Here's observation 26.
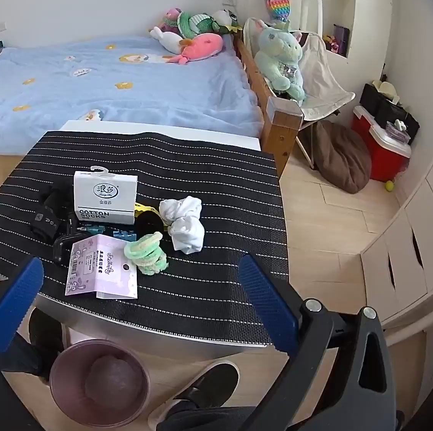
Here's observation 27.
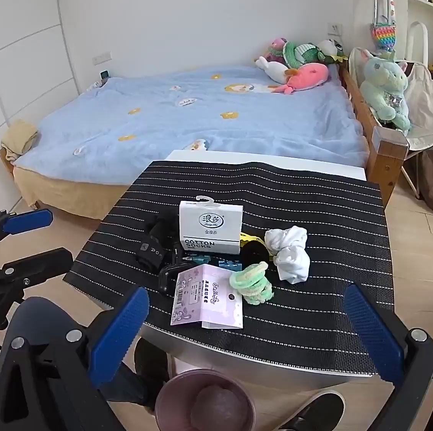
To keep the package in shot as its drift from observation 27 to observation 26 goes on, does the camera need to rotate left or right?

left

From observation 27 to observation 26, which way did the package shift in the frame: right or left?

left

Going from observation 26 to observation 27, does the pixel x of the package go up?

yes

